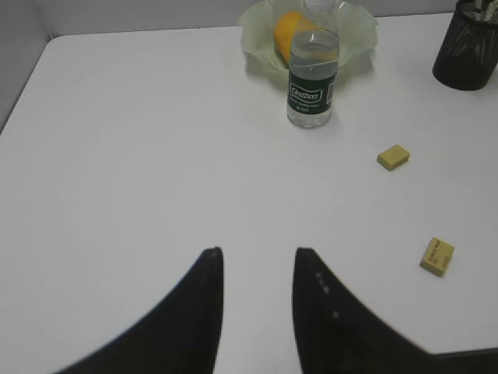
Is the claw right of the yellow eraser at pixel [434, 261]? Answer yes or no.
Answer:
no
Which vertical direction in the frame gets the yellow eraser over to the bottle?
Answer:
up
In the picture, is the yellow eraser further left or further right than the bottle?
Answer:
right
